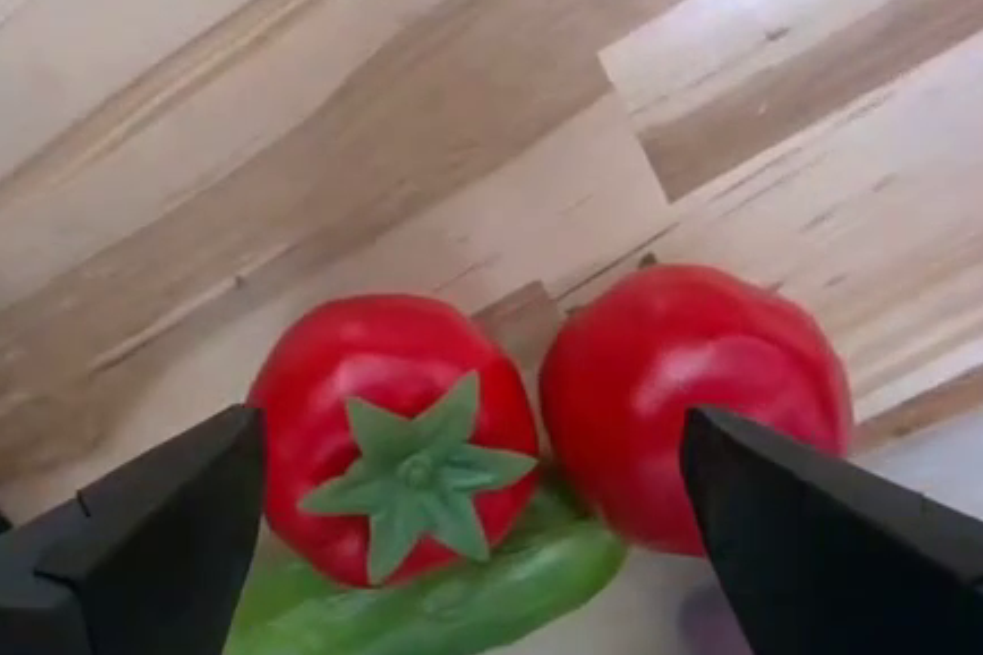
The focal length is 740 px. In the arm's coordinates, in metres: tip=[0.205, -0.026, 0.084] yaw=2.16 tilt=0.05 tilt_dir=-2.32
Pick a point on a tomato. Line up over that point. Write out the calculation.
Tomato: at (395, 438)
Going straight down, the gripper lands at: (465, 319)
Error right in the image ≈ -0.015 m
Error up in the image ≈ -0.017 m
Image right, in the arm's axes = (cos(yaw), sin(yaw)) = (cos(2.16), sin(2.16)) = (-0.556, 0.831)
Image up, in the arm's axes = (-sin(yaw), cos(yaw)) = (-0.831, -0.556)
Move = error right × image right + error up × image up = -0.015 × (-0.556, 0.831) + (-0.017) × (-0.831, -0.556) = (0.022, -0.003) m
Target = tip + move = (0.205, -0.026) + (0.022, -0.003) = (0.227, -0.029) m
Distance to move = √(0.022² + (-0.003)²) = 0.022 m
Lined up before moving (within 0.02 m)? 0.022 ≥ 0.02, so no
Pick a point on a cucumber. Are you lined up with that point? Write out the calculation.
Cucumber: at (424, 604)
Going straight down, the gripper lands at: (465, 319)
Error right in the image ≈ -0.010 m
Error up in the image ≈ -0.082 m
Image right, in the arm's axes = (cos(yaw), sin(yaw)) = (cos(2.16), sin(2.16)) = (-0.556, 0.831)
Image up, in the arm's axes = (-sin(yaw), cos(yaw)) = (-0.831, -0.556)
Move = error right × image right + error up × image up = -0.010 × (-0.556, 0.831) + (-0.082) × (-0.831, -0.556) = (0.074, 0.037) m
Target = tip + move = (0.205, -0.026) + (0.074, 0.037) = (0.279, 0.011) m
Distance to move = √(0.074² + 0.037²) = 0.083 m
Lined up (within 0.02 m)? 0.083 ≥ 0.02, so no
